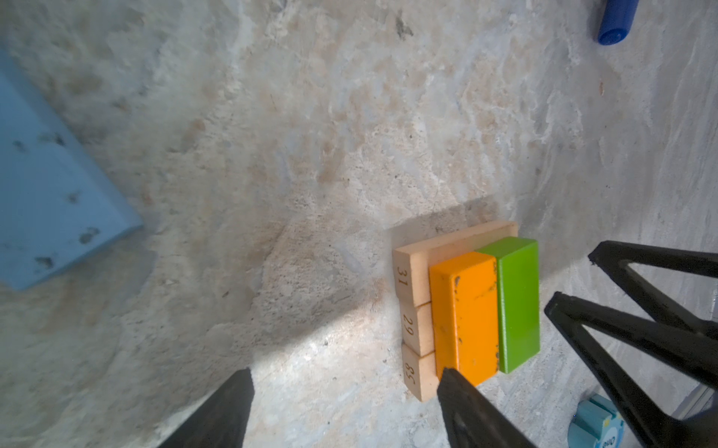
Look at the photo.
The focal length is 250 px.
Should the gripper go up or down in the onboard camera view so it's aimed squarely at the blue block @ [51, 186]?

Up.

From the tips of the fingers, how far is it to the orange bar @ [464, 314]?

About 5.9 centimeters.

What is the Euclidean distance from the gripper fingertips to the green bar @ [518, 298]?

About 9.4 centimeters.

